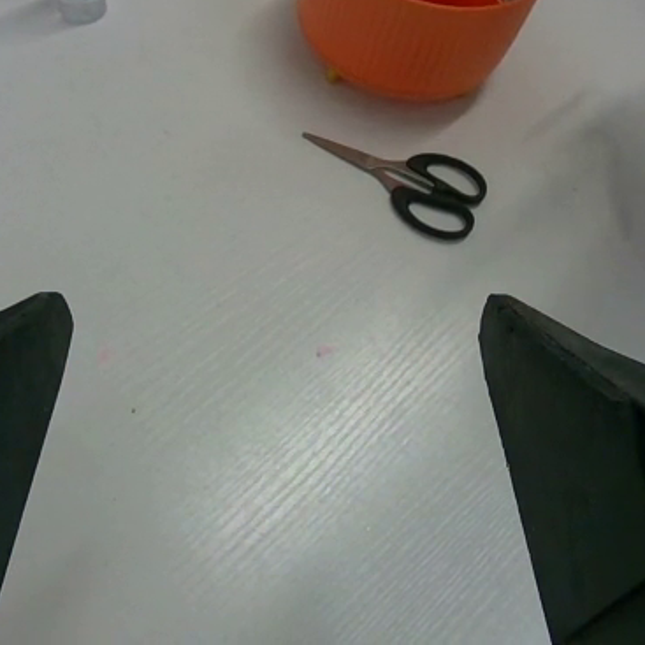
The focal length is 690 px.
Looking at the image, does the orange tub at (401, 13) sit to the right of the end effector? Reply YES or NO.
Answer: YES.
How far is the orange tub beyond where the jaws currently end, along the gripper axis? Tell me briefly.
Answer: 9.6 in forward.
Does the scissors at (405, 178) lie on the left-hand or right-hand side of the gripper? Tell me briefly.
Answer: Should be right.
Tell me the along-axis distance from the gripper's tips to the scissors at (405, 178). Tell me briefly.
Answer: About 8.1 in, forward only.
